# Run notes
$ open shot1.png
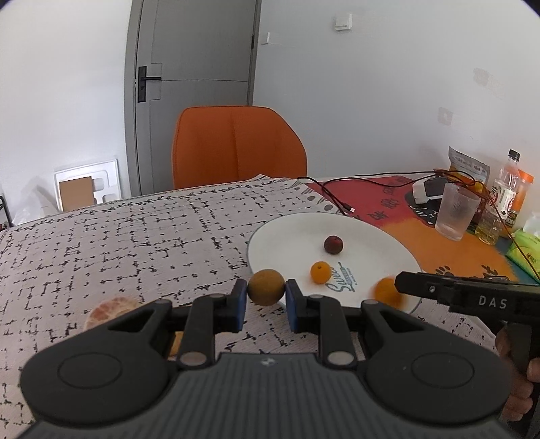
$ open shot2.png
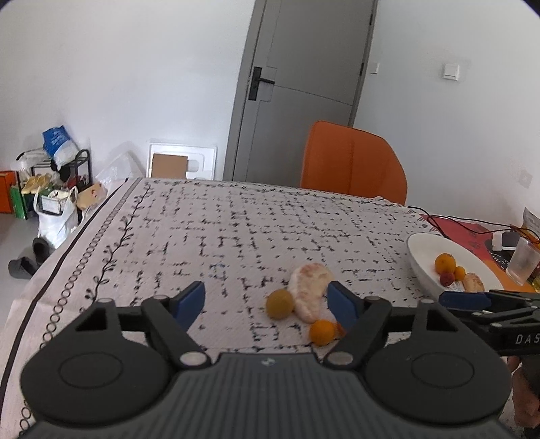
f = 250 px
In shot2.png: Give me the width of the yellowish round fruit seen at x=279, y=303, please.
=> 2.7 cm
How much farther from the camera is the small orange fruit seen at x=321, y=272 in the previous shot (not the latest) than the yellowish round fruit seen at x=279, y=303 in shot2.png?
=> 5.0 cm
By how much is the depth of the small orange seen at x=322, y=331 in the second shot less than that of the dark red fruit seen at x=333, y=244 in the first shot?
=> 12.4 cm
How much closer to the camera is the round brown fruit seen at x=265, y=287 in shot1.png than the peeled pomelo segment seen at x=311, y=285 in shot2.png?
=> 11.5 cm
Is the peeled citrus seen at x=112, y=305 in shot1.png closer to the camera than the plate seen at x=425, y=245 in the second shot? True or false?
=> true
